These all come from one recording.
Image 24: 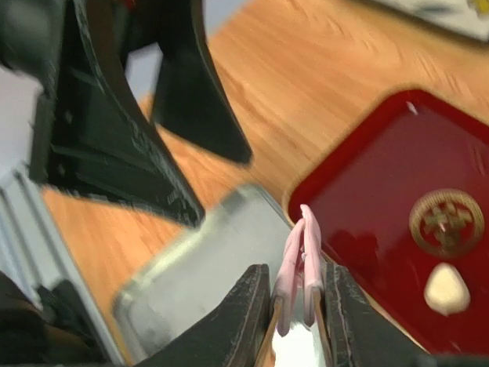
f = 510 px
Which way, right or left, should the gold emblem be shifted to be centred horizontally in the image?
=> left
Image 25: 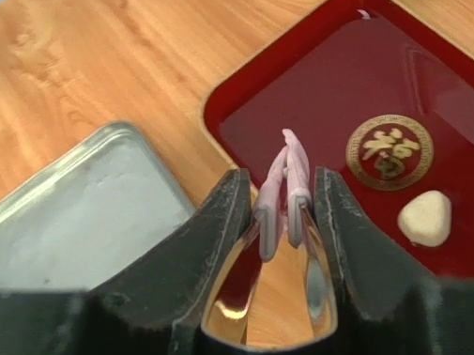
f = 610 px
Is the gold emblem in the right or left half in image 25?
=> right
